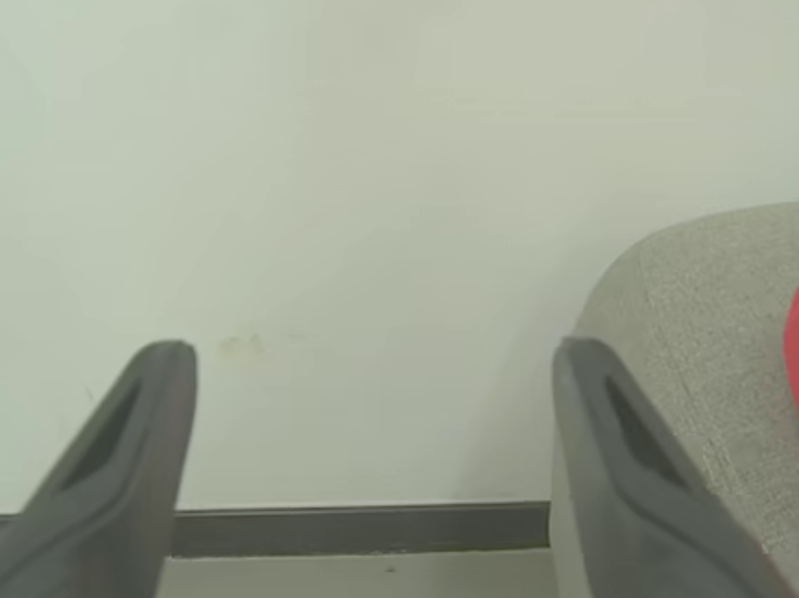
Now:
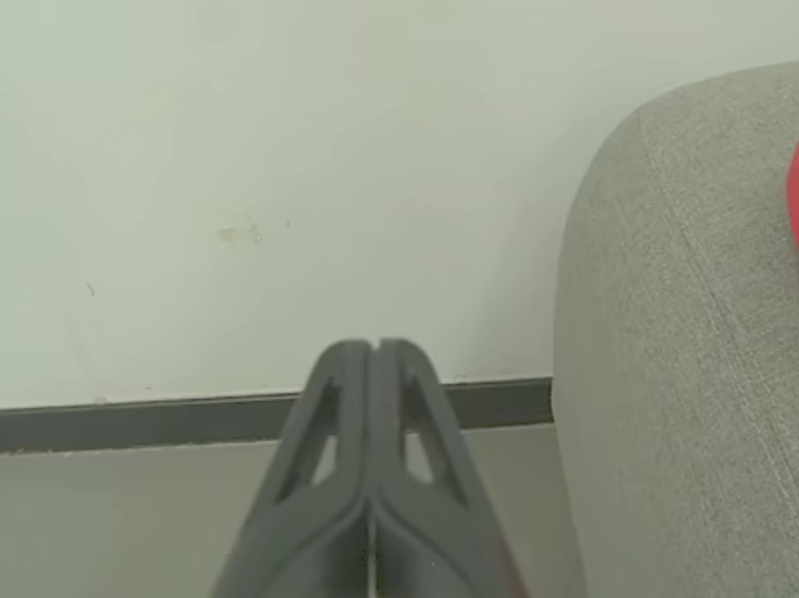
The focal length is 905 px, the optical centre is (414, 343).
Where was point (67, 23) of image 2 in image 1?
[82, 142]
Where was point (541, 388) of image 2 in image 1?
[538, 512]
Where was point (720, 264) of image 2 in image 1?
[717, 412]
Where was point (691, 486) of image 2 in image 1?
out of view
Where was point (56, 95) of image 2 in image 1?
[66, 209]
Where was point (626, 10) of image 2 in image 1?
[626, 148]
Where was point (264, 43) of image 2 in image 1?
[273, 168]
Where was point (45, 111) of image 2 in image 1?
[54, 224]
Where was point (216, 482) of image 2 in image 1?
out of view
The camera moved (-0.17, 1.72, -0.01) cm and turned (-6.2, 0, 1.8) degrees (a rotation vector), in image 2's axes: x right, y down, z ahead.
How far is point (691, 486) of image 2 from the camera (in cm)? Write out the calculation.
In image 1: out of view, so can't triangulate
Estimated depth ~ 33.4 cm
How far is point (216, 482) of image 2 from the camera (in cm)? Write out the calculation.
In image 1: out of view, so can't triangulate
Estimated depth ~ 76.4 cm
